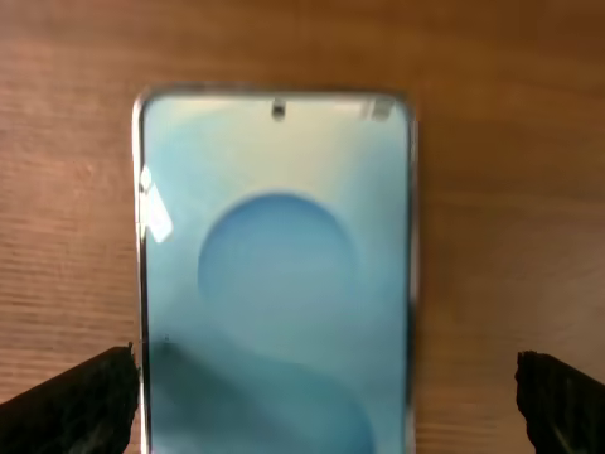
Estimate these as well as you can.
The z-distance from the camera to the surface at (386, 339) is 4 in.
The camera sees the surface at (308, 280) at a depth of 4 in.
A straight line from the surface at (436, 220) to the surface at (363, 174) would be 1 in long.
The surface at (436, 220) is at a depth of 5 in.
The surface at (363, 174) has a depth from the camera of 4 in.
